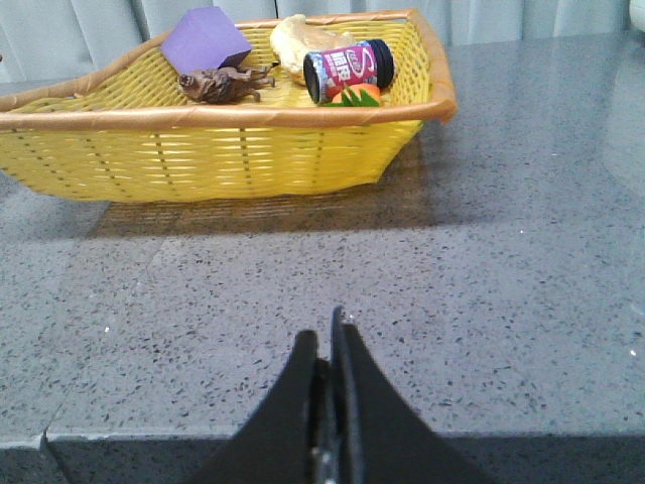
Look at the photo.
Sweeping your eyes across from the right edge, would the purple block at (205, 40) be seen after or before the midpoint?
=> after
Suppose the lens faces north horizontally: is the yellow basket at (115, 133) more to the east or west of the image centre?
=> west
